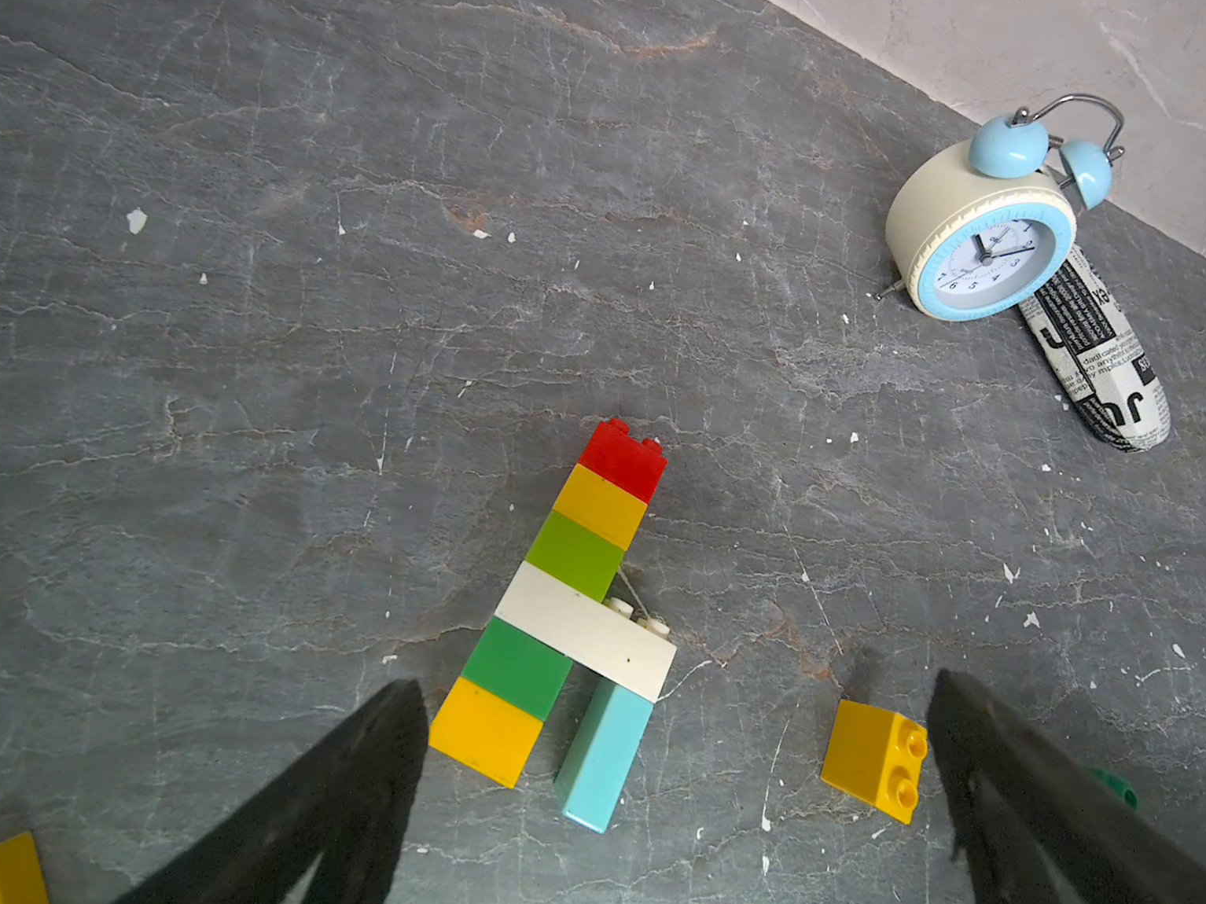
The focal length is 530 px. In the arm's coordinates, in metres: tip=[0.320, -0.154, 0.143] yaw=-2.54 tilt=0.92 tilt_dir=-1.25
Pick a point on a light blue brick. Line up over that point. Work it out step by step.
Light blue brick: pixel (604, 755)
Going straight down, the gripper lands at: (569, 682)
Offset right in the image ≈ 0.009 m
Offset up in the image ≈ -0.019 m
Image right, in the arm's axes = (cos(yaw), sin(yaw)) = (cos(-2.54), sin(-2.54)) = (-0.824, -0.566)
Image up, in the arm's axes = (-sin(yaw), cos(yaw)) = (0.566, -0.824)
Move = offset right × image right + offset up × image up = 0.009 × (-0.824, -0.566) + (-0.019) × (0.566, -0.824) = (-0.018, 0.011) m
New position = tip + move = (0.320, -0.154) + (-0.018, 0.011) = (0.302, -0.143) m
Length of the move = √((-0.018)² + 0.011²) = 0.021 m
Lined up to begin with (within 0.02 m)? 0.021 ≥ 0.02, so no
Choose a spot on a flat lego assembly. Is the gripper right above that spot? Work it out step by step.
Flat lego assembly: pixel (581, 586)
Going straight down, the gripper lands at: (569, 682)
Offset right in the image ≈ -0.003 m
Offset up in the image ≈ 0.031 m
Image right, in the arm's axes = (cos(yaw), sin(yaw)) = (cos(-2.54), sin(-2.54)) = (-0.824, -0.566)
Image up, in the arm's axes = (-sin(yaw), cos(yaw)) = (0.566, -0.824)
Move = offset right × image right + offset up × image up = -0.003 × (-0.824, -0.566) + 0.031 × (0.566, -0.824) = (0.020, -0.024) m
New position = tip + move = (0.320, -0.154) + (0.020, -0.024) = (0.340, -0.178) m
Length of the move = √(0.020² + (-0.024)²) = 0.031 m
Lined up (within 0.02 m)? 0.031 ≥ 0.02, so no
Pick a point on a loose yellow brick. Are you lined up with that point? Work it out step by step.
Loose yellow brick: pixel (875, 761)
Going straight down, the gripper lands at: (569, 682)
Offset right in the image ≈ 0.113 m
Offset up in the image ≈ -0.026 m
Image right, in the arm's axes = (cos(yaw), sin(yaw)) = (cos(-2.54), sin(-2.54)) = (-0.824, -0.566)
Image up, in the arm's axes = (-sin(yaw), cos(yaw)) = (0.566, -0.824)
Move = offset right × image right + offset up × image up = 0.113 × (-0.824, -0.566) + (-0.026) × (0.566, -0.824) = (-0.108, -0.043) m
New position = tip + move = (0.320, -0.154) + (-0.108, -0.043) = (0.212, -0.197) m
Length of the move = √((-0.108)² + (-0.043)²) = 0.116 m
Lined up (within 0.02 m)? 0.116 ≥ 0.02, so no
